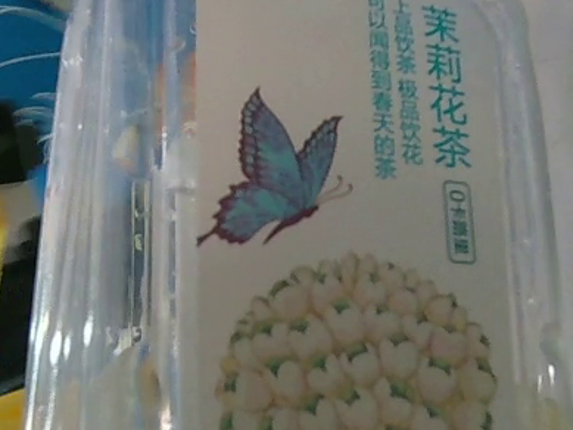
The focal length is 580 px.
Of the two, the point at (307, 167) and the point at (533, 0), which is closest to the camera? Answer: the point at (307, 167)
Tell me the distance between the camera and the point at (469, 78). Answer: around 68 mm
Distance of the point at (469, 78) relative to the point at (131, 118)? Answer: around 39 mm
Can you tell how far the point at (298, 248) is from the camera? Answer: around 59 mm
